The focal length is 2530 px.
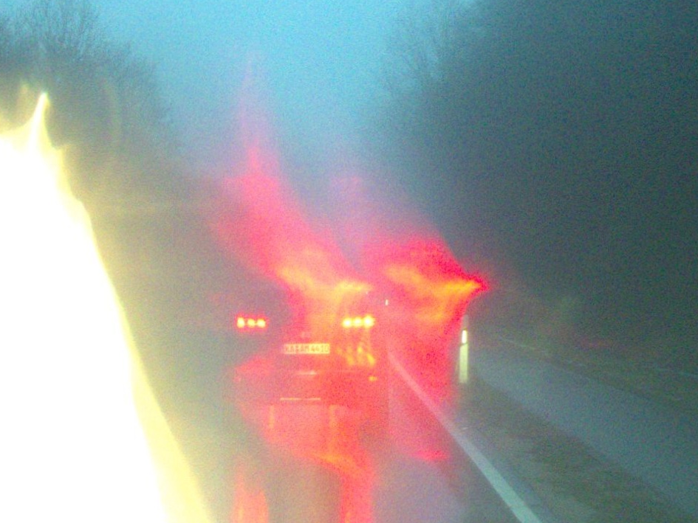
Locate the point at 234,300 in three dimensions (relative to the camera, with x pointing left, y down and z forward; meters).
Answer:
(1.15, 0.39, 25.48)

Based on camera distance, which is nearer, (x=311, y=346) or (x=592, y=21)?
(x=311, y=346)

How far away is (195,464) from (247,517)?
75cm

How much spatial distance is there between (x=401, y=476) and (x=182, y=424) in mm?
2267

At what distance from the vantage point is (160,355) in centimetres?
2543

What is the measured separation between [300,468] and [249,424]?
0.70m

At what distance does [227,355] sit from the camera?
25.4 meters

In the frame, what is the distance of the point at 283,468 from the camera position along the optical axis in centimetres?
2552

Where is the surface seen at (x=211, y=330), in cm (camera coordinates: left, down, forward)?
(138, 68, 2535)

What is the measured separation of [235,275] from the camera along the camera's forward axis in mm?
25511

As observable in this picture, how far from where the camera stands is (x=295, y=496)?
25376 mm

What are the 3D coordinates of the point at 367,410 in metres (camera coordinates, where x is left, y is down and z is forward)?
(-0.19, 1.50, 25.51)

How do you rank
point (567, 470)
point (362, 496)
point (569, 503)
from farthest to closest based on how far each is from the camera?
point (362, 496) > point (567, 470) > point (569, 503)

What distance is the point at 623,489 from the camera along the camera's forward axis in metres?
20.4

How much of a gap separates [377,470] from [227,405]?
164 cm

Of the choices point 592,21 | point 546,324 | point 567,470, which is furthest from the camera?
point 592,21

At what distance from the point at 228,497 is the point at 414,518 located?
1.89 metres

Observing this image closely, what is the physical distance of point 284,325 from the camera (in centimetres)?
2548

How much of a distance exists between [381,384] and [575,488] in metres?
6.12

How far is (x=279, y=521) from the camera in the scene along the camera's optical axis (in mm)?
25425

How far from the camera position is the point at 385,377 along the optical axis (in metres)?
25.4

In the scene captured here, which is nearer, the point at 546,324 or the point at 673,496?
the point at 673,496

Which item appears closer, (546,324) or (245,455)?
(245,455)
